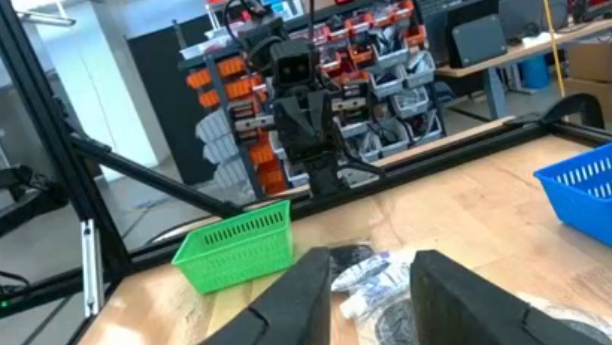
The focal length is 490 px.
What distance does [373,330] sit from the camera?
0.420 metres

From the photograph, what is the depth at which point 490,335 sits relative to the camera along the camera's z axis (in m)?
0.065

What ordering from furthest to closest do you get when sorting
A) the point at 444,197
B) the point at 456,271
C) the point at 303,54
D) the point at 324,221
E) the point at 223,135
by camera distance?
1. the point at 223,135
2. the point at 324,221
3. the point at 444,197
4. the point at 303,54
5. the point at 456,271

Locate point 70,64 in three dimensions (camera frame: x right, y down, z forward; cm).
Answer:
(-225.3, -102.9, 471.1)

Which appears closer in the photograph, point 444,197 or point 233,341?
point 233,341

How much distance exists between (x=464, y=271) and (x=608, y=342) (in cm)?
29.7

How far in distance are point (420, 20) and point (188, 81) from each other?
135.5 cm

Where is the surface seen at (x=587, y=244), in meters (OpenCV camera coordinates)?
(0.261, 0.066, 0.434)

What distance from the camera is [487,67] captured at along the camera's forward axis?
2.245m

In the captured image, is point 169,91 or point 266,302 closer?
point 266,302

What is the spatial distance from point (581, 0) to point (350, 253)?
2.608 metres

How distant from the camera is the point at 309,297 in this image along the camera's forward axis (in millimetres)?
77

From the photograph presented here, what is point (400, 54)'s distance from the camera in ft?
7.518

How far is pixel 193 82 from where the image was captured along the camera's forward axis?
9.347 ft

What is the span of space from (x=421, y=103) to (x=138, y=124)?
3.333 meters

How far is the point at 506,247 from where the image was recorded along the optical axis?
1.575 ft

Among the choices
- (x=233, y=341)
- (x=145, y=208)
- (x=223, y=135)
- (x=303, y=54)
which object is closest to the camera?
(x=233, y=341)

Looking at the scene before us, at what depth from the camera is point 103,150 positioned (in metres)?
0.734

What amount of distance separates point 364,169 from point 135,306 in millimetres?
401

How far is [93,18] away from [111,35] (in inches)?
8.32

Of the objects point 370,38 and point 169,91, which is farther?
point 169,91

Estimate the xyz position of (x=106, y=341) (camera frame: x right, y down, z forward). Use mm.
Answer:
(-241, 205, 585)

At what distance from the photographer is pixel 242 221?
0.691 metres
